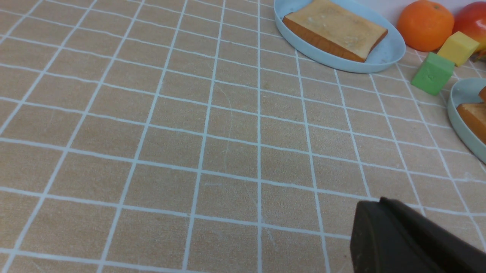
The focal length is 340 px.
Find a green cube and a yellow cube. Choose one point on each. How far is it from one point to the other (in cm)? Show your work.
Green cube: at (433, 76), depth ≈ 42.1 cm
Yellow cube: at (459, 46), depth ≈ 47.0 cm
Difference across the image ≈ 8.1 cm
Depth difference = 47.0 - 42.1 = 4.9 cm
Straight-line distance = √(difference across the image² + depth difference²) = √(8.1² + 4.9²) = 9.5 cm
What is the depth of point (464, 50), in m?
0.469
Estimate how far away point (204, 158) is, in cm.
27.3
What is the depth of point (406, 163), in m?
0.335
